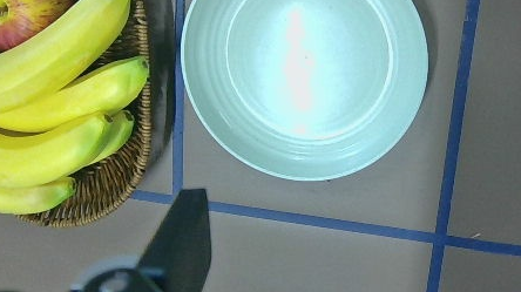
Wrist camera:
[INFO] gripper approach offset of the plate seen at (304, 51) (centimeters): 28.9
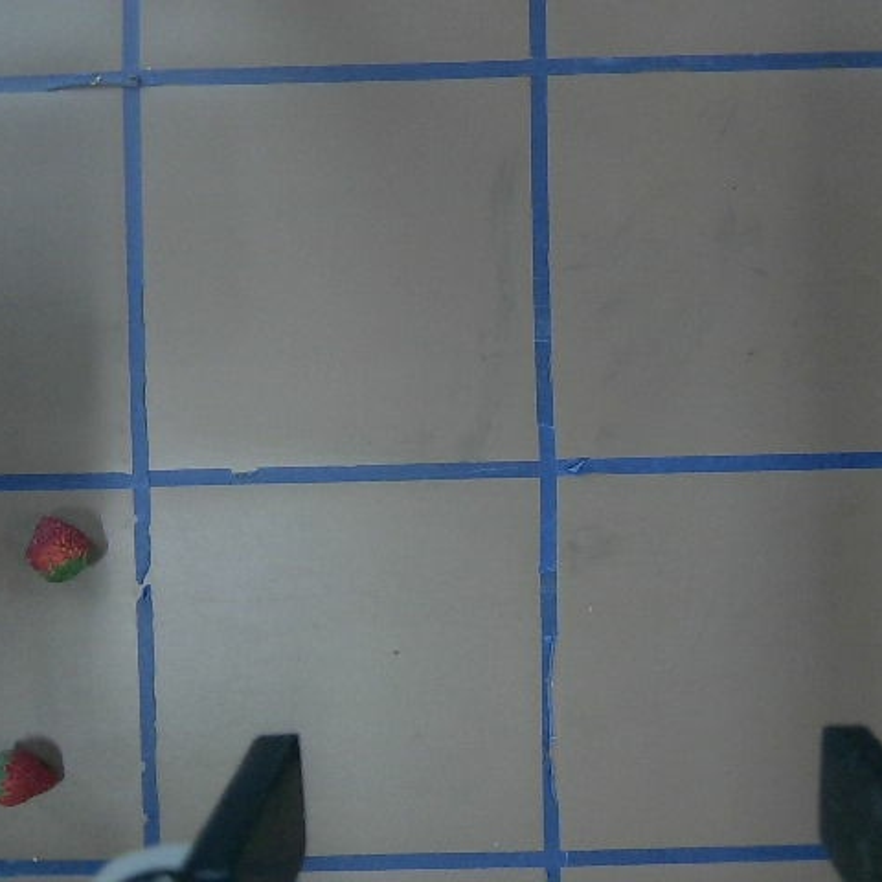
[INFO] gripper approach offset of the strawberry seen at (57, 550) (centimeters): 31.8
